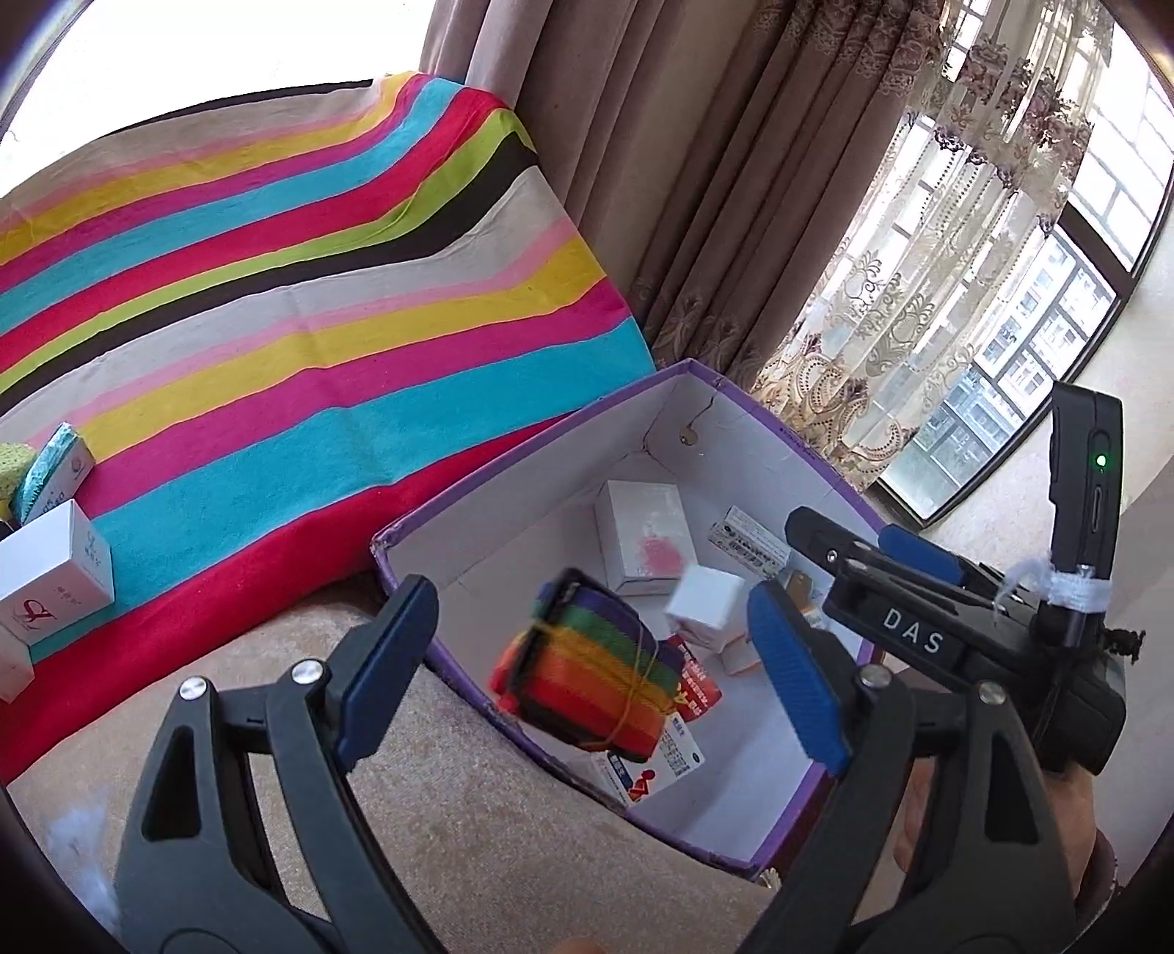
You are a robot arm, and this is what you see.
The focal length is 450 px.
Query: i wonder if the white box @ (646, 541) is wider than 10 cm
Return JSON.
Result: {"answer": false}
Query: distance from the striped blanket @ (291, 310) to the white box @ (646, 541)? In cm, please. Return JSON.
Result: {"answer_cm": 32.7}
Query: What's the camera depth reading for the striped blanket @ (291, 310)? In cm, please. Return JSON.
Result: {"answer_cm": 27.5}
